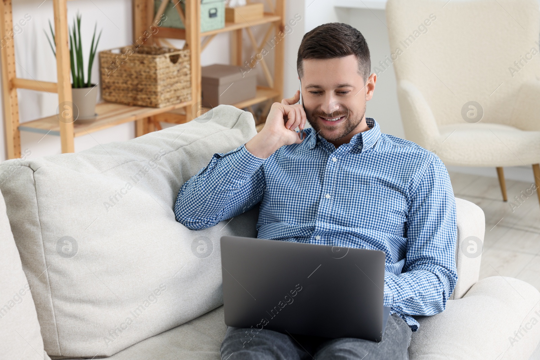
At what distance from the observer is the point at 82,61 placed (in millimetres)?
2332

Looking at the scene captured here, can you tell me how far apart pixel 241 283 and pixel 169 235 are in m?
0.24

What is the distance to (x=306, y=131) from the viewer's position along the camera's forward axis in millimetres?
1421

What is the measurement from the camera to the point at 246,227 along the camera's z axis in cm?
139

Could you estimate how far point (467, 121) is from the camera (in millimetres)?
2900

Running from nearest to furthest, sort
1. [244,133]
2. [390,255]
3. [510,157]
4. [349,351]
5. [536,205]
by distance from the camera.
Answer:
[349,351], [390,255], [244,133], [510,157], [536,205]

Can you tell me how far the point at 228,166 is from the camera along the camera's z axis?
126 centimetres

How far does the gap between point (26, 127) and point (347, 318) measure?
68.4 inches

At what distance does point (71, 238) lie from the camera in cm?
103

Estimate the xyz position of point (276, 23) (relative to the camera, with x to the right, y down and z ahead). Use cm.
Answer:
(4, -97, 349)

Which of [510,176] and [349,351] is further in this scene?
[510,176]

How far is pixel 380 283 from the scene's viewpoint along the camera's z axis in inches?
37.2

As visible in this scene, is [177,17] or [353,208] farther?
[177,17]

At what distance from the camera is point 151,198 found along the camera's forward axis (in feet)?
3.91

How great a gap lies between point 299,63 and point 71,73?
1.50 m

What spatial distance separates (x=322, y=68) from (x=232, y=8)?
2037 mm

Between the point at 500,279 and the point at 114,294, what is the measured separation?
0.88 meters

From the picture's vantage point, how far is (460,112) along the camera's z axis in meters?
2.91

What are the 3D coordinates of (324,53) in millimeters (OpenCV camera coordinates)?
(123, -285, 1270)

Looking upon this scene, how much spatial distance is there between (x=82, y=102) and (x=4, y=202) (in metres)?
1.38

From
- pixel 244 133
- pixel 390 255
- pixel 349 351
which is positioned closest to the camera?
pixel 349 351

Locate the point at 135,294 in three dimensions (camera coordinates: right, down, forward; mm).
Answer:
(-262, 222, 1096)

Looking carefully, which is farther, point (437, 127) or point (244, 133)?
point (437, 127)
